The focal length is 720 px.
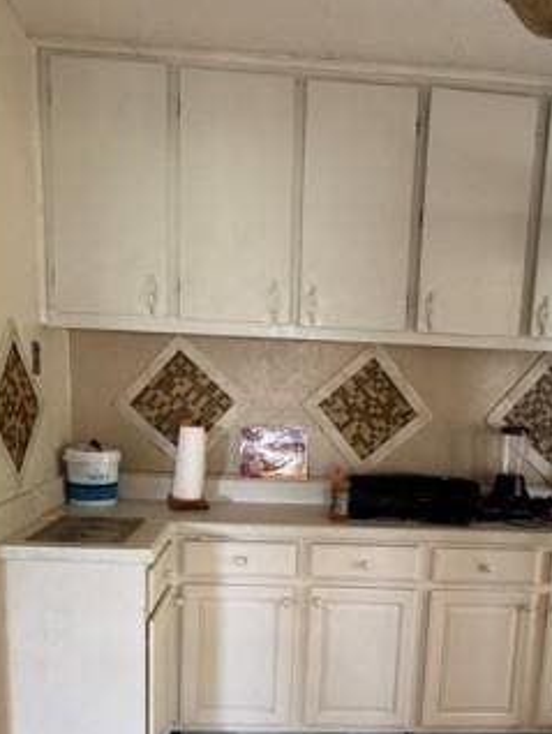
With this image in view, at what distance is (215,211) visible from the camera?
2894 mm

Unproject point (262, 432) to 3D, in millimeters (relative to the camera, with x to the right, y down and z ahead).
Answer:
(-49, 323, 3159)

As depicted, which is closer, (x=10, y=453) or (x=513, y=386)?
(x=10, y=453)

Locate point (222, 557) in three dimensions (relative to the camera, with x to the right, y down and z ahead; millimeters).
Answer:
(-195, 746, 2658)

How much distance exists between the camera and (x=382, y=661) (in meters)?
2.62

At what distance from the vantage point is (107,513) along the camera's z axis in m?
2.75

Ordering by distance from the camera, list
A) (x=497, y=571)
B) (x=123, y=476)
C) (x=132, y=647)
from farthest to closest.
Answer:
(x=123, y=476), (x=497, y=571), (x=132, y=647)

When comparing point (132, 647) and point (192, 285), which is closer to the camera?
point (132, 647)

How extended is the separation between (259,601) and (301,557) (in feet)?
0.77

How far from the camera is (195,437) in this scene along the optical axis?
2.85 metres

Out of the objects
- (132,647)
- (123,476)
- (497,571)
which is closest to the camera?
(132,647)

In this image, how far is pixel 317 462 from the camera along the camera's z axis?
3.14 meters

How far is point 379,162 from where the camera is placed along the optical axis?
9.49 ft

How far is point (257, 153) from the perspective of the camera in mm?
2896

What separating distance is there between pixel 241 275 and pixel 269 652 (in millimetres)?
1457

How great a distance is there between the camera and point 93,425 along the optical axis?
3186 millimetres

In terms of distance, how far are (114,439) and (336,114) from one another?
62.6 inches

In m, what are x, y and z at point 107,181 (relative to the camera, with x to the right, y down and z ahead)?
(-0.60, -0.64, 2.90)

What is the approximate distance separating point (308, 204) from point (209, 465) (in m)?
1.15

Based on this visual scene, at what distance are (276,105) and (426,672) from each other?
2234 millimetres

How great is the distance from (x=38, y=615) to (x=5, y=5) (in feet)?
6.47

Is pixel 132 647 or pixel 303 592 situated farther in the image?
pixel 303 592

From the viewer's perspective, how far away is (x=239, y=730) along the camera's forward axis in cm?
265
